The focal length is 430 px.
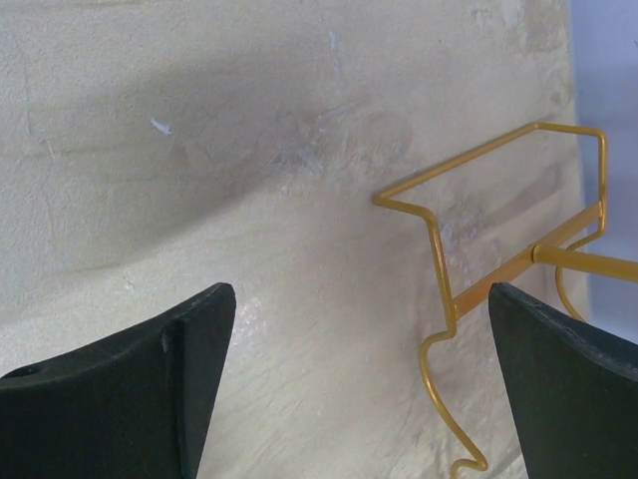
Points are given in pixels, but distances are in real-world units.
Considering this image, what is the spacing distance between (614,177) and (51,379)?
42.6cm

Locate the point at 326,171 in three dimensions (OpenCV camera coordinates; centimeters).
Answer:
(0.4, -3.4, 21.7)

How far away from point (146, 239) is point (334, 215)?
0.09 metres

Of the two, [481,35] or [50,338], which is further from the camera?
[481,35]

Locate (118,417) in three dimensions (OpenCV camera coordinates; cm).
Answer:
(-3.7, 3.3, 8.3)

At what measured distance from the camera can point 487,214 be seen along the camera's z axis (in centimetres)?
28.4

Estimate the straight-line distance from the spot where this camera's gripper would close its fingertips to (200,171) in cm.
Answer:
8.8

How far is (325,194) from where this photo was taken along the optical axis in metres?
0.22

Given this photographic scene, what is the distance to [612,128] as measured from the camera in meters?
0.35

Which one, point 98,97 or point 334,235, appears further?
point 334,235

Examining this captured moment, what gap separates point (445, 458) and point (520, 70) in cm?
28.0

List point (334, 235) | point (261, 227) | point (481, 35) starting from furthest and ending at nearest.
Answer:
point (481, 35)
point (334, 235)
point (261, 227)

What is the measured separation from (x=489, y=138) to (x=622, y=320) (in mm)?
290

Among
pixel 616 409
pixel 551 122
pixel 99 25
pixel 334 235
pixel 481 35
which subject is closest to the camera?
pixel 616 409

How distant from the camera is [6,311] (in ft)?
0.54

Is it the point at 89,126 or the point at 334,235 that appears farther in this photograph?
the point at 334,235

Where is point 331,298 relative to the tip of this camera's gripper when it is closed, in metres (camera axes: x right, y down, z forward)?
(-0.008, 0.014, 0.083)

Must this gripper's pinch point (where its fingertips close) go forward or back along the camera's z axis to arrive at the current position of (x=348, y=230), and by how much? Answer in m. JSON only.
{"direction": "forward", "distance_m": 0.081}

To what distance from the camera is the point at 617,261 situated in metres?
0.20

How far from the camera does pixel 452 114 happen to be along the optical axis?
9.92 inches

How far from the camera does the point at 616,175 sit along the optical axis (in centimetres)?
35.7

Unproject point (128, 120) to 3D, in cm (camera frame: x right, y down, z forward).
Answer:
(-7.1, -4.5, 17.1)

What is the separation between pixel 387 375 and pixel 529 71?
223 mm

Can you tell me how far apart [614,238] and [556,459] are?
14.74 inches

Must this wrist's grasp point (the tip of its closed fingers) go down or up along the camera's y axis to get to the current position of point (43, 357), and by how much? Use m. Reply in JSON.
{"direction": "down", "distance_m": 0.026}

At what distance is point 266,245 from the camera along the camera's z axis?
0.683 ft

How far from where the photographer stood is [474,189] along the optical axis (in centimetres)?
27.3
